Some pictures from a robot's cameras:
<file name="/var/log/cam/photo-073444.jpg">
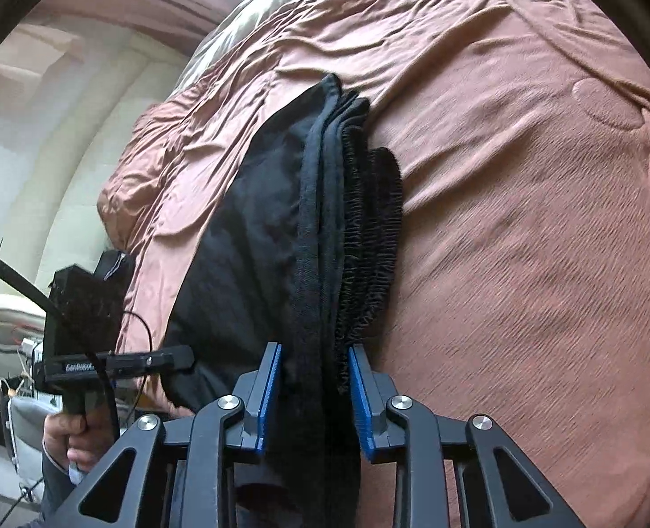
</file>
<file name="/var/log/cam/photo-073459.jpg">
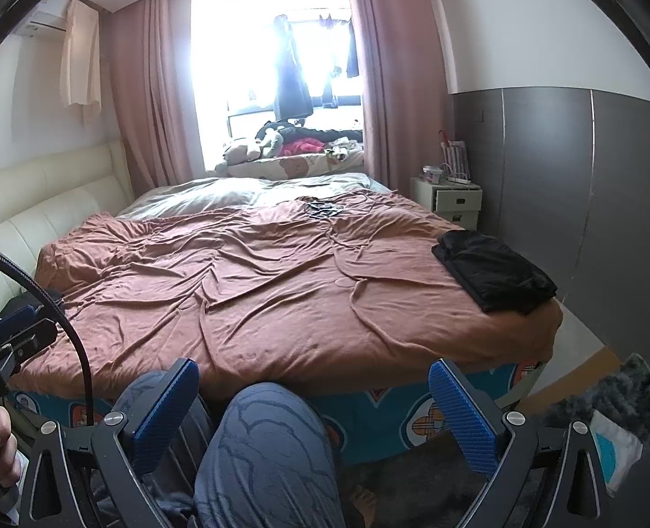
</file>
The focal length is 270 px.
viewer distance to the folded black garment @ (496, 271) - 49.2 centimeters
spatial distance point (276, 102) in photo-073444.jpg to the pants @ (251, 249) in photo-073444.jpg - 27.8 centimeters
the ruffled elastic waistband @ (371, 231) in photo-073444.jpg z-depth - 14.1 centimeters
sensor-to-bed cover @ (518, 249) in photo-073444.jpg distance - 10.7 centimeters
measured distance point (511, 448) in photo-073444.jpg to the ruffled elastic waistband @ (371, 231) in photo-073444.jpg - 11.2 centimeters
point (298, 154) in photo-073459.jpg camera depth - 216.6 centimeters
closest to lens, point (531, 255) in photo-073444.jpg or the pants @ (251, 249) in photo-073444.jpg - Point (531, 255) in photo-073444.jpg
